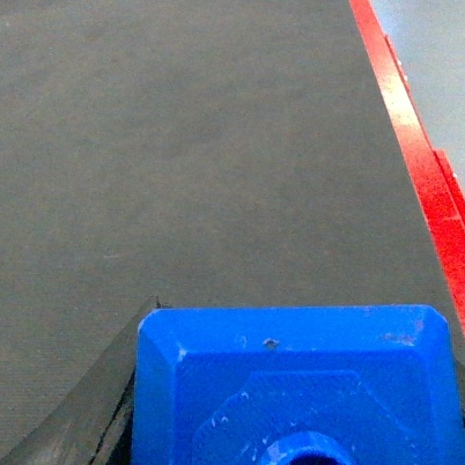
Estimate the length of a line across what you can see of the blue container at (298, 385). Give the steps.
Actual size: about 4.6 cm
Edges: (135, 385), (456, 385)
Size in the image = 456 - 135 = 321 px
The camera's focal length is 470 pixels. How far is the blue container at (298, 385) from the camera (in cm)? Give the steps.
Depth = focal length * actual size / size in the image = 470 * 4.6 / 321 = 6.7 cm
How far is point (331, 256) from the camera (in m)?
0.377
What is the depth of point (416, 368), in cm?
6.3
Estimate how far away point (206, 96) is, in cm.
60.4
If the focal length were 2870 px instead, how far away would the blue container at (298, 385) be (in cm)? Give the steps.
Depth = focal length * actual size / size in the image = 2870 * 4.6 / 321 = 41.1 cm
